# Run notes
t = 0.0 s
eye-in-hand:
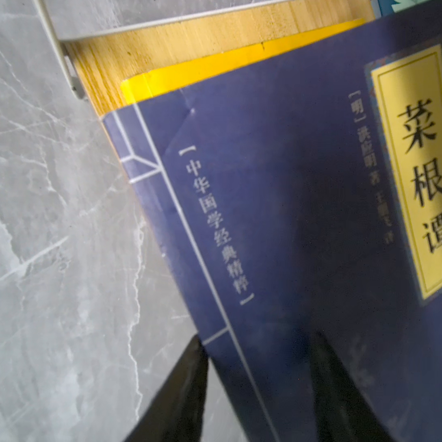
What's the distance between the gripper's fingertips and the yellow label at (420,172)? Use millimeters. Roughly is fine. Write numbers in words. eighty-eight millimetres
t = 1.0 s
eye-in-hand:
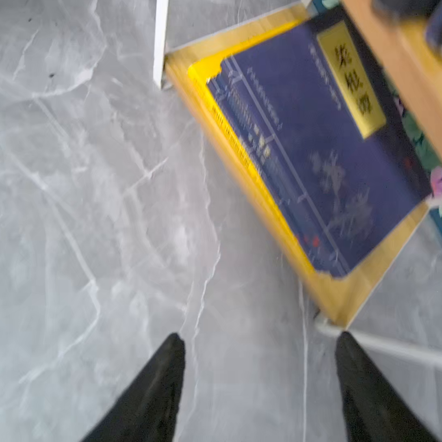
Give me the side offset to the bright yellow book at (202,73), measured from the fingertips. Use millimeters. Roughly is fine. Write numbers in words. forty-five millimetres to the left
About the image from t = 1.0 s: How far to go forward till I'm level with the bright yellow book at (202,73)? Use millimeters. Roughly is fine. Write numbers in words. two hundred millimetres
